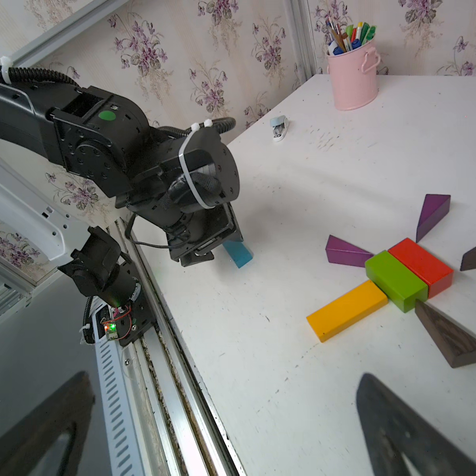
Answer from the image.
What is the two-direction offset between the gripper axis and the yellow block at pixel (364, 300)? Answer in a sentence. In the end effector's frame, pointing the fingers straight at the yellow block at pixel (364, 300) calls for a shift of 0.173 m to the right and 0.119 m down.
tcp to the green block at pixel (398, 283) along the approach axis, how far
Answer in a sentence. In the gripper's forward direction, the gap from the tips to the green block at pixel (398, 283) measures 0.186 m.
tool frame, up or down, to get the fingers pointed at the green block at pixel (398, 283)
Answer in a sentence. To aim directly at the green block at pixel (398, 283), the end effector must shift, in its own frame, down.
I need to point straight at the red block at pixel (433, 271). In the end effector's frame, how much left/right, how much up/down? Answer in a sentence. The alignment correction needed for the red block at pixel (433, 271) in the tool frame is 0.234 m to the right and 0.075 m down.
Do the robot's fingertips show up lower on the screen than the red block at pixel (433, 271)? Yes.
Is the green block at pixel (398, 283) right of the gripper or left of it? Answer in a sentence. In this image, the green block at pixel (398, 283) sits on the gripper's right.
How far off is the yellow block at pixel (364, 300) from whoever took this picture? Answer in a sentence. The photo places the yellow block at pixel (364, 300) at a depth of 0.320 m.
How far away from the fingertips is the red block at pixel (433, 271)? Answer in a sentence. The red block at pixel (433, 271) sits 0.308 m from the gripper's fingertips.
